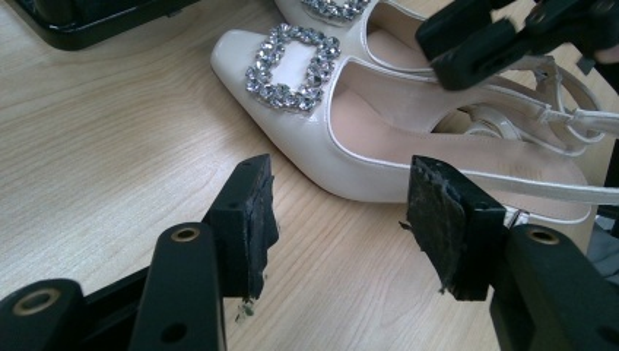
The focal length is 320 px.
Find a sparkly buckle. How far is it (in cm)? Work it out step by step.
Position in the image: (297, 100)
Edges: (257, 52), (326, 82)
Size in the image = sqrt((326 - 257)**2 + (82 - 52)**2) = 75 px
Actual size ~ 3.9 cm
Distance from the camera = focal length * actual size / size in the image = 320 * 3.9 / 75 = 16.6 cm
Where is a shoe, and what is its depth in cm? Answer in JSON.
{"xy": [349, 125], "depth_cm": 21.2}
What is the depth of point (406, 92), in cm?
20.5
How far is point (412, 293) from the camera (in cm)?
19.7
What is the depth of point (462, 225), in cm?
7.6
